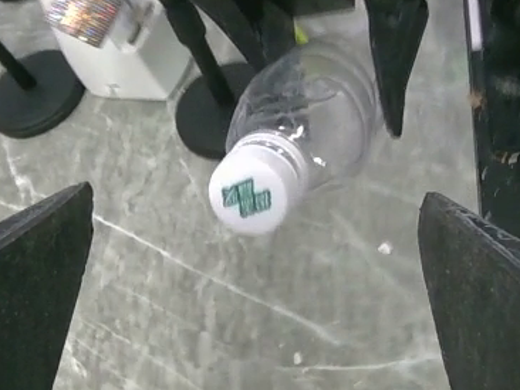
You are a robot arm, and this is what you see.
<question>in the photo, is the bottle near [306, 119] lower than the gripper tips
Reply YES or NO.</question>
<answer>NO</answer>
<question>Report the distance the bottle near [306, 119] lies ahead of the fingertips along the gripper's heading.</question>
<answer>approximately 0.059 m</answer>
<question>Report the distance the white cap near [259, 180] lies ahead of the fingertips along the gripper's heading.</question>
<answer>approximately 0.027 m</answer>
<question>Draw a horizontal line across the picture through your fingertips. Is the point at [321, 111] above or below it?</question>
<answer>above</answer>
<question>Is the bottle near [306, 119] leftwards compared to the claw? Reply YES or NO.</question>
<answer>NO</answer>
